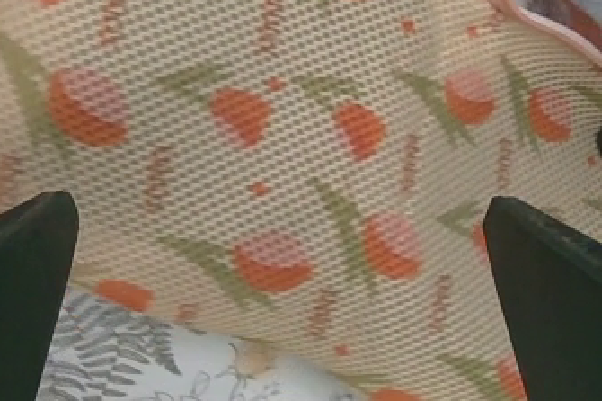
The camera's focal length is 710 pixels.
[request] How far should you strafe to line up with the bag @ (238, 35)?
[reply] left: 14 mm
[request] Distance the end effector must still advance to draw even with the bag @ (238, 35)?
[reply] 84 mm
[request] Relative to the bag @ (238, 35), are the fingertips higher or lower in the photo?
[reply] lower
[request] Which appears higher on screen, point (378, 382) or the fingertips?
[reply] the fingertips
